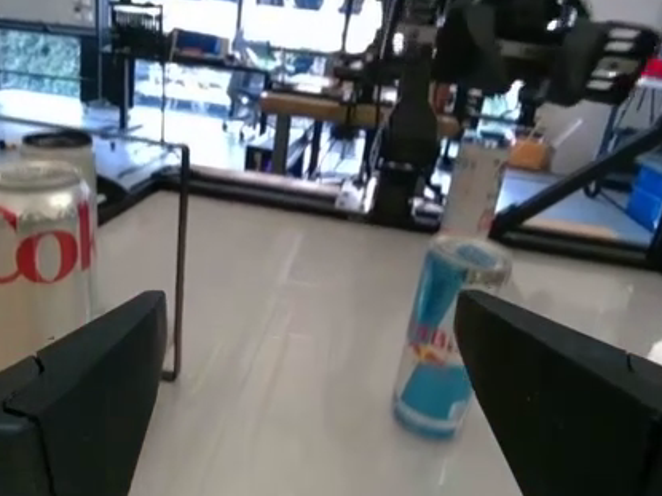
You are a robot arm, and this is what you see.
(1) From the camera's view, which side of the blue can at pixel (466, 265) should I push, left or right, to slide it toward the Coke can at pixel (29, 217)?
A: left B: right
Solution: B
(2) Exchanging the blue can at pixel (466, 265) with the Coke can at pixel (29, 217), does the blue can at pixel (466, 265) travel toward the image's left or right side?
A: left B: right
Solution: A
